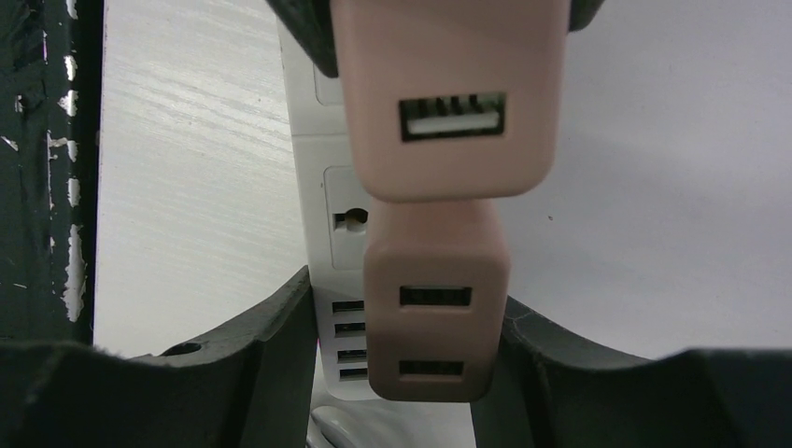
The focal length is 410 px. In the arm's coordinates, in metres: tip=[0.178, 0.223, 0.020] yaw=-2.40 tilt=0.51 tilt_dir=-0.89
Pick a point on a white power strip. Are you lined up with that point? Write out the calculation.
White power strip: at (333, 196)
Going straight down, the gripper lands at: (389, 270)
Gap right in the picture ≈ -0.015 m
Gap up in the picture ≈ 0.038 m
Picture right, in the arm's axes = (cos(yaw), sin(yaw)) = (cos(-2.40), sin(-2.40)) = (-0.737, -0.675)
Picture up, in the arm's axes = (-sin(yaw), cos(yaw)) = (0.675, -0.737)
Move = gap right × picture right + gap up × picture up = -0.015 × (-0.737, -0.675) + 0.038 × (0.675, -0.737) = (0.037, -0.018) m
Target = tip + move = (0.178, 0.223) + (0.037, -0.018) = (0.215, 0.205) m
Length of the move = √(0.037² + (-0.018)²) = 0.041 m
Lined up (within 0.02 m)? 0.041 ≥ 0.02, so no
